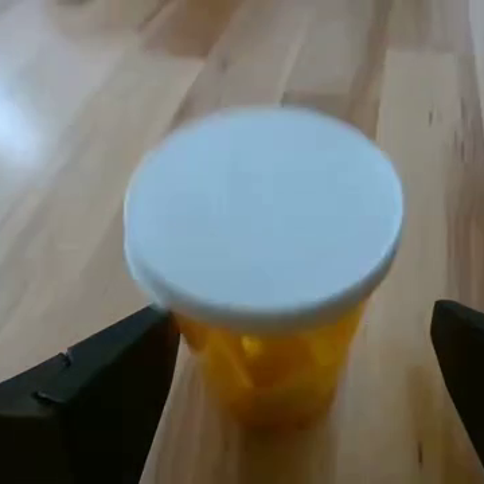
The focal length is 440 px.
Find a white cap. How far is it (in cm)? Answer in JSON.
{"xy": [262, 214], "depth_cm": 6.6}
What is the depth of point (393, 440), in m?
0.107
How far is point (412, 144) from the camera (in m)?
0.174
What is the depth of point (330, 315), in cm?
5.9
